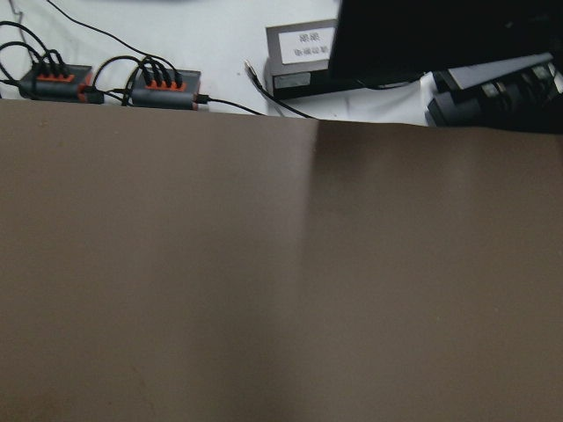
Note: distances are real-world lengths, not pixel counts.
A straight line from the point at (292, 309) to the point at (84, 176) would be 12 inches long.
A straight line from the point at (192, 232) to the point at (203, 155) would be 4 inches long.
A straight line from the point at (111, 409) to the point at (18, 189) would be 11 inches long.
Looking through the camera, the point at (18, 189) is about 19 inches away.
